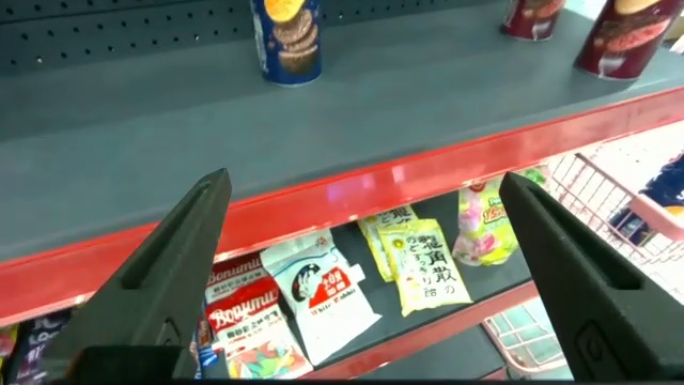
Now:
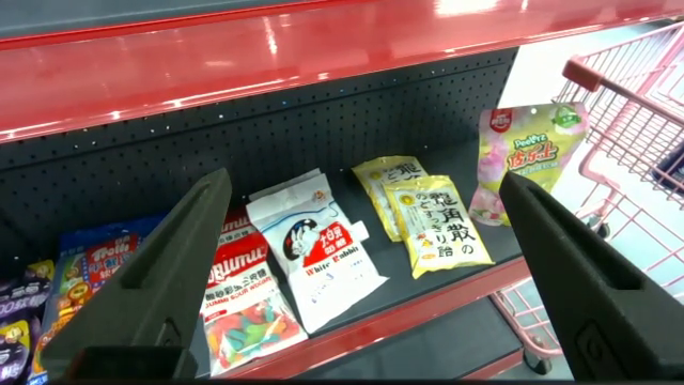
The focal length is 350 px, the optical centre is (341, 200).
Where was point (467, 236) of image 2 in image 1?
[450, 278]
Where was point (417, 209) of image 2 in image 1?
[407, 252]
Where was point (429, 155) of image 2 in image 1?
hidden
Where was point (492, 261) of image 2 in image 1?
[470, 300]
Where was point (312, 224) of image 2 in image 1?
[316, 268]
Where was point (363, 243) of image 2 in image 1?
[360, 284]
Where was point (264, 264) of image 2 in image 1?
[276, 306]
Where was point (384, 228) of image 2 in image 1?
[378, 269]
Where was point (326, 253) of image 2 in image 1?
[328, 295]
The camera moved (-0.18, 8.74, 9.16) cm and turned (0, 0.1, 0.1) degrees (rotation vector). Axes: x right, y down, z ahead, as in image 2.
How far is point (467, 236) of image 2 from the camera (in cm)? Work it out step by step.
In image 1: (450, 278)
Lens distortion: small
Without the rotation = (450, 278) rotated by (0, -0.1, -0.1) degrees = (449, 278)
Disparity in y = 278 - 236 = 42 px
Pixels from centre = 278 - 200 = 78 px
Depth = (focal length · move down - pixels from centre · move ahead) / disparity = (350 · 8.74 - 78 · 9.16) / 42 = (3059 - 714.48) / 42 = 2344.52 / 42 = 55.8 cm
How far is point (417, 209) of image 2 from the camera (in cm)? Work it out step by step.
In image 1: (407, 252)
Lens distortion: small
Without the rotation = (407, 252) rotated by (0, -0.1, -0.1) degrees = (406, 252)
Disparity in y = 252 - 209 = 43 px
Pixels from centre = 252 - 200 = 52 px
Depth = (focal length · move down - pixels from centre · move ahead) / disparity = (350 · 8.74 - 52 · 9.16) / 43 = (3059 - 476.32) / 43 = 2582.68 / 43 = 60.1 cm
